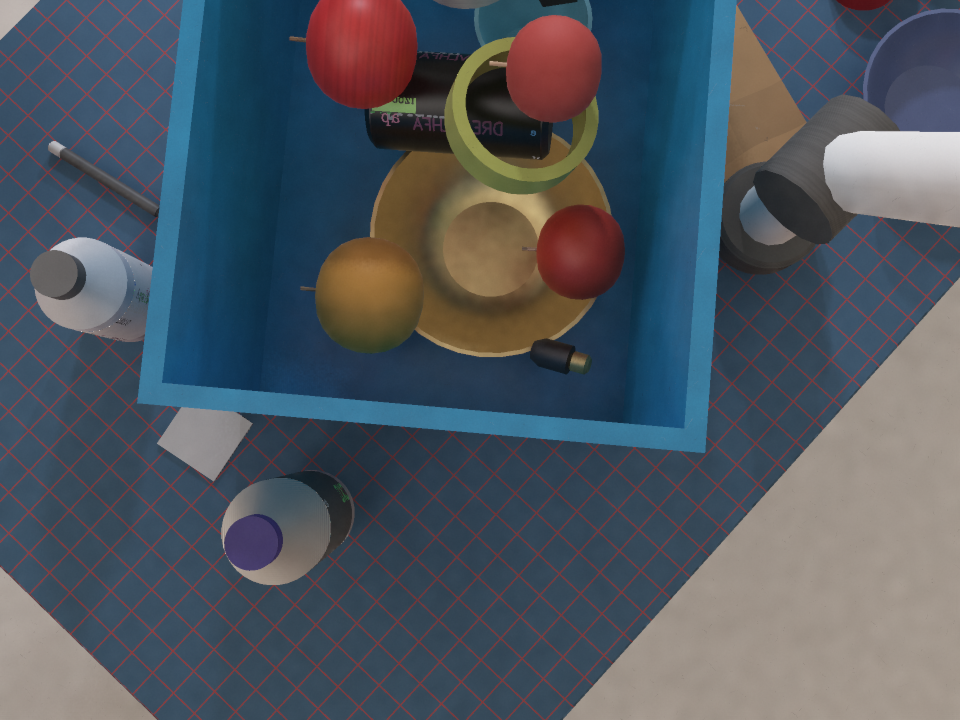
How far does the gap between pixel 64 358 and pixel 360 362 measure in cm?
22.7

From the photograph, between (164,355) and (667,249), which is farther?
(667,249)

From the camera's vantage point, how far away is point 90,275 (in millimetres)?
607

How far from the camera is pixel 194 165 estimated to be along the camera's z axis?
516 mm

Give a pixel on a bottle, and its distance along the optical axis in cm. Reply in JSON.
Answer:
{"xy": [286, 525], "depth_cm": 54.6}

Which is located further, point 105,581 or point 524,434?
point 105,581

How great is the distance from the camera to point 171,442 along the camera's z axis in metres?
0.71

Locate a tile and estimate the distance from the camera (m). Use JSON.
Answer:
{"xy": [205, 438], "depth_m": 0.708}

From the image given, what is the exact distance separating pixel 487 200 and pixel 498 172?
0.16 metres

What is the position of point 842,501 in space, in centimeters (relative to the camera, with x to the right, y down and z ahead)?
(52.9, 20.6, 136.5)

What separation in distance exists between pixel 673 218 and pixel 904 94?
28.7 centimetres

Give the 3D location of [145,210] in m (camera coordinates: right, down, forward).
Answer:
(-0.257, -0.115, 0.718)

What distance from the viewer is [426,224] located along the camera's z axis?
71.0 centimetres

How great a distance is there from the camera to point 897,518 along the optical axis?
1.36 metres

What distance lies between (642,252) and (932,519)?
0.92 metres

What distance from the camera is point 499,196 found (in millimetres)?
717

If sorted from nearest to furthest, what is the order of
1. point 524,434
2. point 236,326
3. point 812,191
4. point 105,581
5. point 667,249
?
point 524,434
point 812,191
point 667,249
point 236,326
point 105,581

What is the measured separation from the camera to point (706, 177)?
1.647 ft

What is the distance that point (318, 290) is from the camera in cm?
60.3
